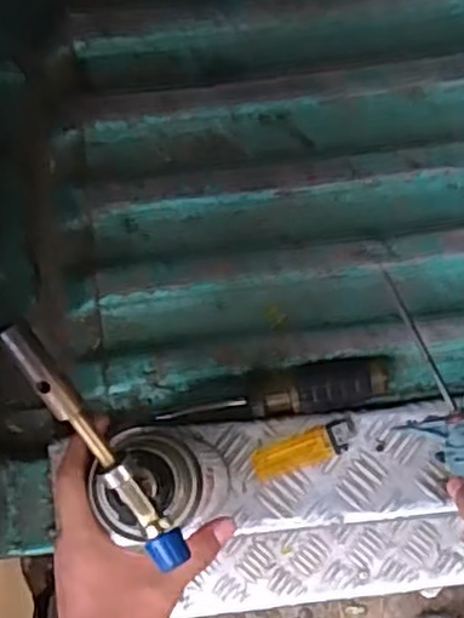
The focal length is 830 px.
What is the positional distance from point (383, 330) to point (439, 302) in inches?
2.04

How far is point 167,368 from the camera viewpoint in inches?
25.52

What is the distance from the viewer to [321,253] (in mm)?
664

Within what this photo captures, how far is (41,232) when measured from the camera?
26.56 inches

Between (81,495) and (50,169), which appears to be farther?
(50,169)

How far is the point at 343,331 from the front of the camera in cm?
64.9

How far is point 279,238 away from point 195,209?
0.071 meters

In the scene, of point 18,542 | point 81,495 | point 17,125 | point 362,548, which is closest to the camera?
point 81,495

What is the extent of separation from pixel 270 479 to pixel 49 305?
22.3 centimetres

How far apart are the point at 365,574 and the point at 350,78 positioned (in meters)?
0.492

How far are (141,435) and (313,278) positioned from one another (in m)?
0.237

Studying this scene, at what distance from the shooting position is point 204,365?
64.6cm

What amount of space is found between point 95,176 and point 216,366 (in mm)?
182

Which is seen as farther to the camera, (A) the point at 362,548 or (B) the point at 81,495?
(A) the point at 362,548

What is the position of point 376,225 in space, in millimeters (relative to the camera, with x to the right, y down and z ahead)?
(116, -66, 668)

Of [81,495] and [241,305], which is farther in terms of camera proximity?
[241,305]

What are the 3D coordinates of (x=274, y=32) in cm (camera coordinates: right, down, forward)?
(3.5, -22.2, 69.5)

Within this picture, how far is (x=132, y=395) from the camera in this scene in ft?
2.131

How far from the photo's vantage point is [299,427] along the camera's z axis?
62.5cm

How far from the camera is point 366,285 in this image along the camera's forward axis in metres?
0.652

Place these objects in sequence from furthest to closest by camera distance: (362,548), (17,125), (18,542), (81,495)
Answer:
(362,548), (17,125), (18,542), (81,495)

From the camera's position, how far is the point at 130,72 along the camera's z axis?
2.270 ft

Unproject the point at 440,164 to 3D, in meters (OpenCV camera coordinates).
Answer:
(0.167, -0.115, 0.670)
